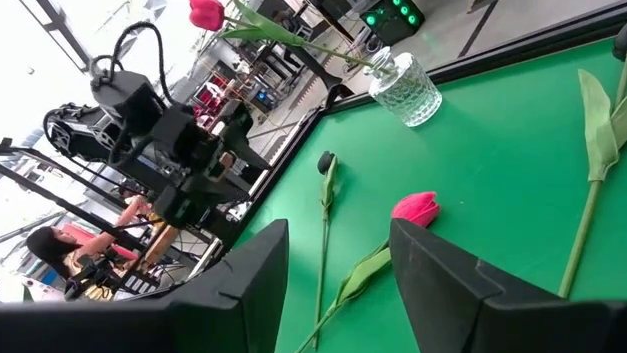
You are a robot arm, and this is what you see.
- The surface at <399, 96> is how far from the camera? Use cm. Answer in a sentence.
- Looking through the camera, the surface at <399, 96> is about 42.2 cm away.
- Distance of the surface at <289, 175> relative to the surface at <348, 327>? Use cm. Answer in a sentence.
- distance from the surface at <348, 327> to the surface at <289, 175> is roughly 47.5 cm
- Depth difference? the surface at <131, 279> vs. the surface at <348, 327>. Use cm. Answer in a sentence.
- Taking the surface at <348, 327> as the reference, the surface at <131, 279> is farther away by 187.4 cm.
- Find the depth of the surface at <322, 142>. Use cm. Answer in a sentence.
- The distance from the camera to the surface at <322, 142> is 71.9 cm.
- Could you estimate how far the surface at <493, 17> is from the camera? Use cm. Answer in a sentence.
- The surface at <493, 17> sits 244.4 cm from the camera.
